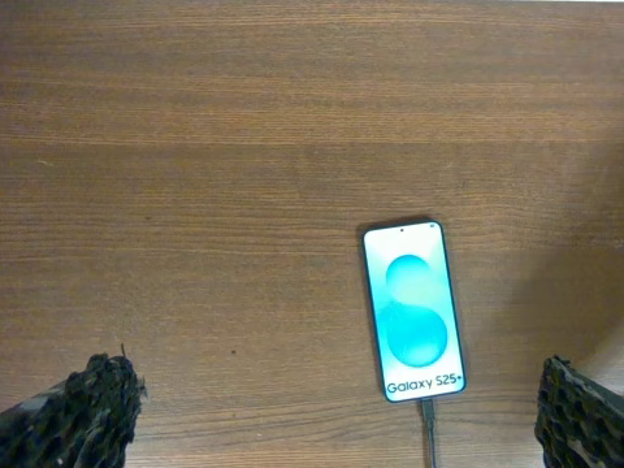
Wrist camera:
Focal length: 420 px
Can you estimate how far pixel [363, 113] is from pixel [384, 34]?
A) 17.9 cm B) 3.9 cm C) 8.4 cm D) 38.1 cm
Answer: C) 8.4 cm
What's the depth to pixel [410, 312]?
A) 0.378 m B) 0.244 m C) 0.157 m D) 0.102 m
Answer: A) 0.378 m
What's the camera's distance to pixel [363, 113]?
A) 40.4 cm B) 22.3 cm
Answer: A) 40.4 cm
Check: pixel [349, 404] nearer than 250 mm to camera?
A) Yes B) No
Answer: B) No
